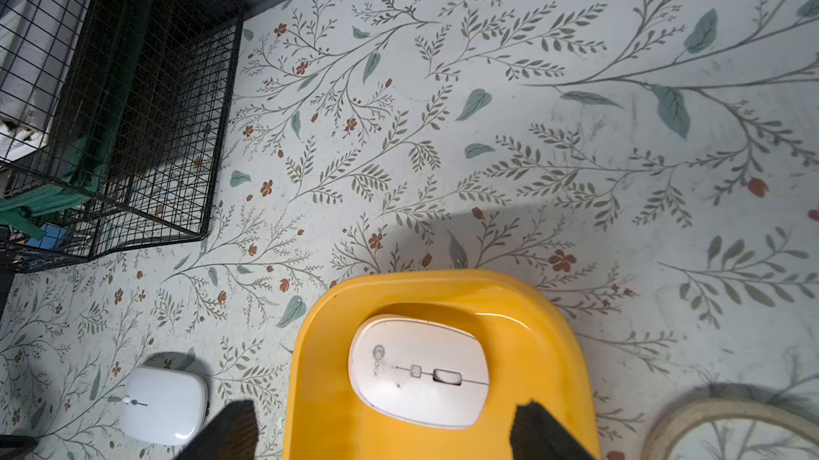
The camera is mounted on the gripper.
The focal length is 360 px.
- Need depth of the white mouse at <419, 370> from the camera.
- 22.4 centimeters.
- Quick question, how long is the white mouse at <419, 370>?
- 9.1 centimeters.
